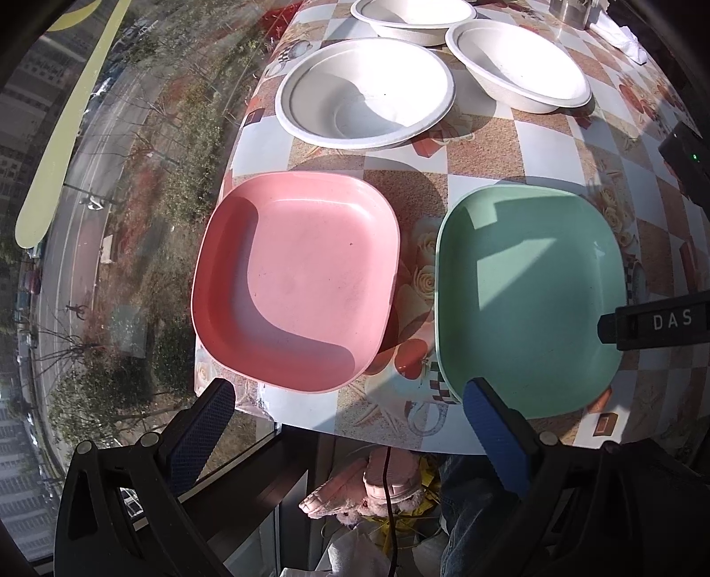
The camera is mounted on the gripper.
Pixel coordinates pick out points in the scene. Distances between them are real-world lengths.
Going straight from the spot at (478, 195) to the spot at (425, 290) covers 6.6 cm.
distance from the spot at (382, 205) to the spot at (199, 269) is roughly 12.7 cm
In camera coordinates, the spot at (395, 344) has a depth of 16.2 cm.
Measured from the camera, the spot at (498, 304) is 14.8 cm away.
